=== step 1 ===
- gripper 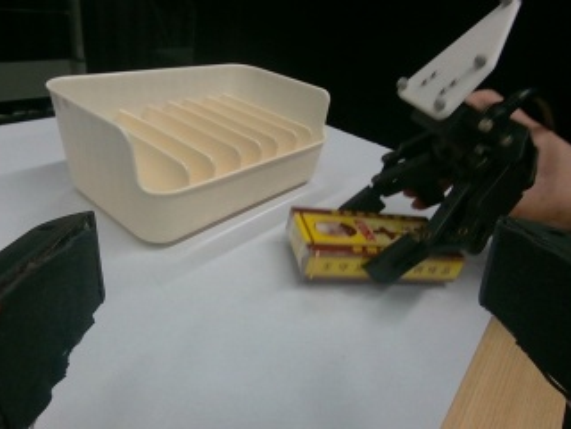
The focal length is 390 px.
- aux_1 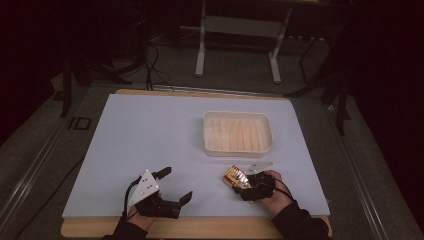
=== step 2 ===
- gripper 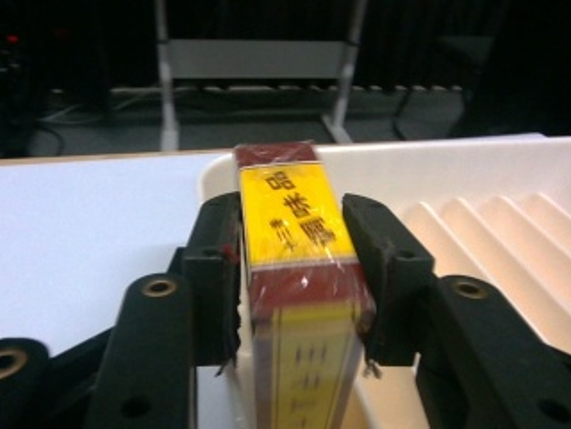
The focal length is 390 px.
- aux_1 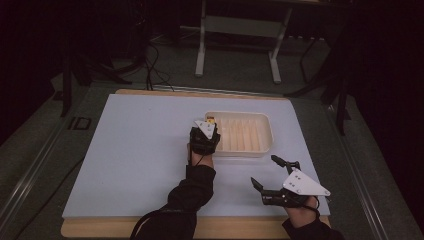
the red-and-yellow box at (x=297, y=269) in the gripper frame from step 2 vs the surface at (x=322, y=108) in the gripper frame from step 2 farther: the surface at (x=322, y=108) in the gripper frame from step 2
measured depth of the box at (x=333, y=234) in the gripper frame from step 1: 0.279 m
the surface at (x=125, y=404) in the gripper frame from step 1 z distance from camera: 0.178 m
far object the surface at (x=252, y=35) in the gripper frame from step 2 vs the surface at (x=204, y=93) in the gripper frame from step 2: the surface at (x=204, y=93) in the gripper frame from step 2
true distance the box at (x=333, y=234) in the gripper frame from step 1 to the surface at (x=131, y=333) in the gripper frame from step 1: 0.147 m
